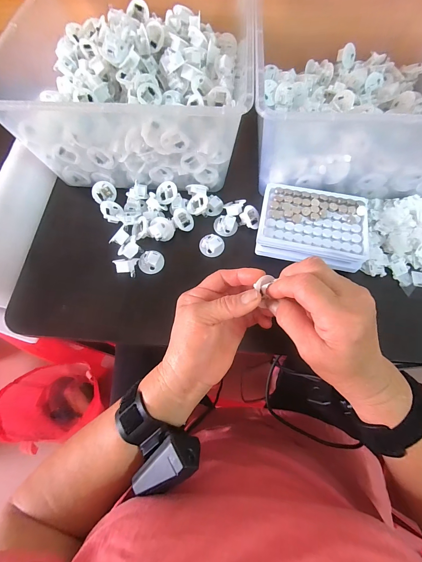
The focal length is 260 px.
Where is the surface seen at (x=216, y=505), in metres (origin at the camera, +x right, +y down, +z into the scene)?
(0.005, 0.192, 0.224)

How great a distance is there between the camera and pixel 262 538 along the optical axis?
200mm

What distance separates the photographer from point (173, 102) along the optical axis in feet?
1.226

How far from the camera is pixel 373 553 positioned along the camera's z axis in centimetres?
19.0

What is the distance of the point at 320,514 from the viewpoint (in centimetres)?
21.6

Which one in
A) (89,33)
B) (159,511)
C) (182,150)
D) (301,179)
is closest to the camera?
(159,511)

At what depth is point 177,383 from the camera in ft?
0.817

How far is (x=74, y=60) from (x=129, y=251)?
0.300m

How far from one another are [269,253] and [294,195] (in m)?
0.086

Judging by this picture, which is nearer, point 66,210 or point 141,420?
point 141,420

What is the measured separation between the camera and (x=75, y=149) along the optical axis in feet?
1.091

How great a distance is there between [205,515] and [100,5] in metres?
0.678

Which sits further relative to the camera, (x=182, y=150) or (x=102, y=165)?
(x=102, y=165)

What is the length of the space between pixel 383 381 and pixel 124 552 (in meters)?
0.238

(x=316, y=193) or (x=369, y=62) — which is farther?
(x=369, y=62)

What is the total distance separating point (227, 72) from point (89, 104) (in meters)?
0.198

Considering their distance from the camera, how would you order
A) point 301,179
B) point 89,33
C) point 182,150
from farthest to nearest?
point 89,33, point 301,179, point 182,150

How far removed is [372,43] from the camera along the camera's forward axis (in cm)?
44.9

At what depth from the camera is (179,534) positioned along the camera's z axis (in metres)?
0.199

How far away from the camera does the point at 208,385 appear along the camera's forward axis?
0.263 metres

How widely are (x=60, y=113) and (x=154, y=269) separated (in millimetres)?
237

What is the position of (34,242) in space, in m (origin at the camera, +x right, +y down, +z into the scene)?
(-0.249, -0.054, 0.370)

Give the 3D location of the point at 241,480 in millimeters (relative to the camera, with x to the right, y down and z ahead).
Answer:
(30, 196, 258)
